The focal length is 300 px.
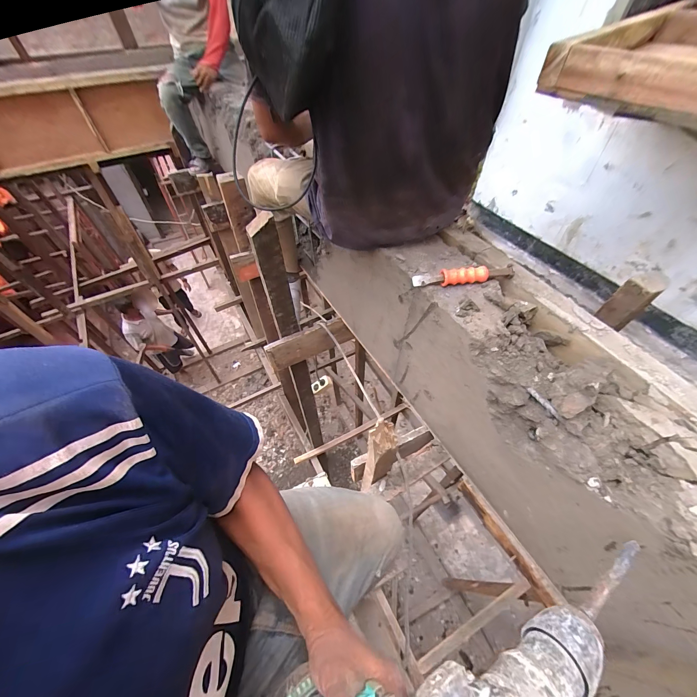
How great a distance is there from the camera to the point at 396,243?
2.250 ft

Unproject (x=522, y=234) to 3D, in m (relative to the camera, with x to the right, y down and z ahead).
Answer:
(0.825, -0.539, 1.403)

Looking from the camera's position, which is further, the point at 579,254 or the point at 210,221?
the point at 210,221

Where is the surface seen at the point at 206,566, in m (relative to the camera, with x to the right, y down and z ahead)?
(-0.107, 0.165, 0.224)

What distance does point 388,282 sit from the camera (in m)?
0.741

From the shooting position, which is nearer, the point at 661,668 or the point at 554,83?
the point at 661,668

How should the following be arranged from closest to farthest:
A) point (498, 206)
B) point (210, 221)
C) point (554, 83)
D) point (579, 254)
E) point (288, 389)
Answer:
point (554, 83)
point (579, 254)
point (498, 206)
point (210, 221)
point (288, 389)

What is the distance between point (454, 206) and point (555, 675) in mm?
679

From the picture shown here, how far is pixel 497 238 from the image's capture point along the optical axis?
5.047 ft

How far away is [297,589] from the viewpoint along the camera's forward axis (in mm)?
332

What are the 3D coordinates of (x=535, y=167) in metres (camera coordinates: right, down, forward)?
(0.776, -0.751, 1.230)

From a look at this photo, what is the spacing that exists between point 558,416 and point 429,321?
279mm

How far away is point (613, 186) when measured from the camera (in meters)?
1.030

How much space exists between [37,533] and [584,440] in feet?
1.999

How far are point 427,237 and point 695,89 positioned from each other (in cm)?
43.5

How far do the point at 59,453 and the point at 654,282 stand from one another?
888mm

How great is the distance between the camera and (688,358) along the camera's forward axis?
1.067 meters

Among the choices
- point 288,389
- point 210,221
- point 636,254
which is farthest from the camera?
point 288,389

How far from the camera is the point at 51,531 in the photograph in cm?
14.3

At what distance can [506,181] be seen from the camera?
4.428ft

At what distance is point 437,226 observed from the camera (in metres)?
0.667

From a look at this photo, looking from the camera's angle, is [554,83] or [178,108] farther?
[178,108]

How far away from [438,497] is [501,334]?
1564 mm
